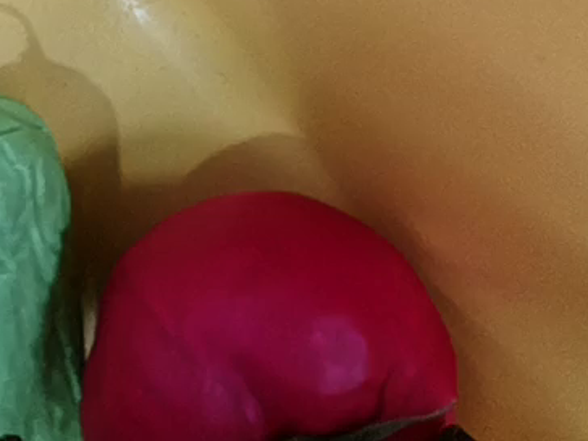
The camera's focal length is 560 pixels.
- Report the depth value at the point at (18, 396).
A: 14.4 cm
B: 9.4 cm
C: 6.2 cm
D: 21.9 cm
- B: 9.4 cm
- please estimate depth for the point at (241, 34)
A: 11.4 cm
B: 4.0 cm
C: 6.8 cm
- A: 11.4 cm
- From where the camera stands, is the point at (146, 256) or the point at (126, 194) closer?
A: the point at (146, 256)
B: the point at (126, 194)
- A: the point at (146, 256)
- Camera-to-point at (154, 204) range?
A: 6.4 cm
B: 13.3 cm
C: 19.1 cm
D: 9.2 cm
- B: 13.3 cm
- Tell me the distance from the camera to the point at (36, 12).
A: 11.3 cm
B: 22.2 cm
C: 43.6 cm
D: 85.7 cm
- A: 11.3 cm
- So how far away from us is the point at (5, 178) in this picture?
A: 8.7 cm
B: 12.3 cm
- A: 8.7 cm
